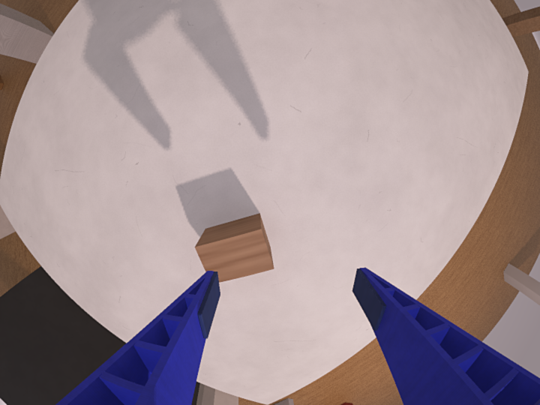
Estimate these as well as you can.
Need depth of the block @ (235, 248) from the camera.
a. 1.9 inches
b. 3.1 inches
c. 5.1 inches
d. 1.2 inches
c.
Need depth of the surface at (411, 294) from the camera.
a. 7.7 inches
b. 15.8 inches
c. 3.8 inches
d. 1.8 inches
a.
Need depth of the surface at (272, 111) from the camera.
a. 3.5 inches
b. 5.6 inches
b.
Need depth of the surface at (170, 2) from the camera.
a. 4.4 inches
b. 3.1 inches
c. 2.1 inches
a.
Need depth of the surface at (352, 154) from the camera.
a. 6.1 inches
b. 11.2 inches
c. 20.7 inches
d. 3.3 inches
a.
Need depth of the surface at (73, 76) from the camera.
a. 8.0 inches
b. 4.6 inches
b.
